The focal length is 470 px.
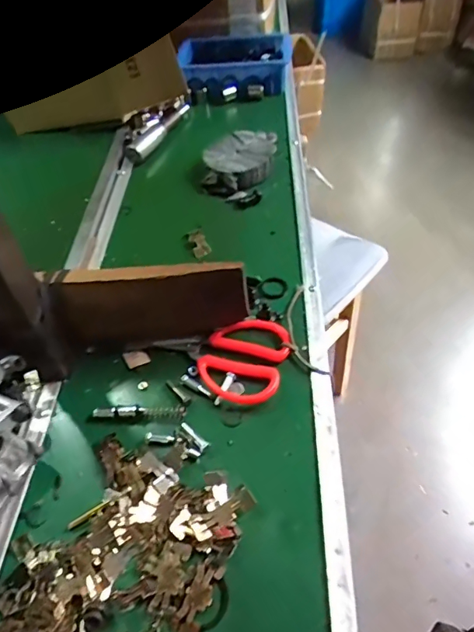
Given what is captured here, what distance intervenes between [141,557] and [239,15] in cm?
93.7

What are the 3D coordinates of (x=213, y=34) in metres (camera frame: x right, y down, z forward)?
(-0.046, -0.550, 0.918)

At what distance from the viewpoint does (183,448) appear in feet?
1.35

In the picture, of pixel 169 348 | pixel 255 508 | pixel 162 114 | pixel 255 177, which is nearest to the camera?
pixel 255 508

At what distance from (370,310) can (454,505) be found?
679 millimetres

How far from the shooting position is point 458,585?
1004 millimetres

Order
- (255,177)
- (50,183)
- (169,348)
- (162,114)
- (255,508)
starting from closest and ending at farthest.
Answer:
(255,508) → (169,348) → (255,177) → (162,114) → (50,183)

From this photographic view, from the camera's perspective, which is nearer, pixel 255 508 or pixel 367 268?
pixel 255 508

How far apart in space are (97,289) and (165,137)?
43.7cm

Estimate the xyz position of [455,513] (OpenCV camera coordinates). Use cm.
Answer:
(49.3, 44.5, 105.9)

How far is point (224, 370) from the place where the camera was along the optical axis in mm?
460

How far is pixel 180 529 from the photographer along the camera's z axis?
0.37 m

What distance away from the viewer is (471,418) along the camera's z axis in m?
1.19

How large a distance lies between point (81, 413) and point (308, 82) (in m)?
1.52

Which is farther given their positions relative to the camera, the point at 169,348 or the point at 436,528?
the point at 436,528

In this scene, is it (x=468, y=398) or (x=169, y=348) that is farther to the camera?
(x=468, y=398)

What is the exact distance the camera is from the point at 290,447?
41.4 cm

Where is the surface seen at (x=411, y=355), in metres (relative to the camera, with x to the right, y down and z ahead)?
(0.490, 0.110, 1.320)

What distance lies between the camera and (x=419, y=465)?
112.9 cm

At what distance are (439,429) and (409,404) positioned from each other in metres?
0.09

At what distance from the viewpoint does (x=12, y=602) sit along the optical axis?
1.146 ft

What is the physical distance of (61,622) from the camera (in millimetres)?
338

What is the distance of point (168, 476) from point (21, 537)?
12.5 centimetres
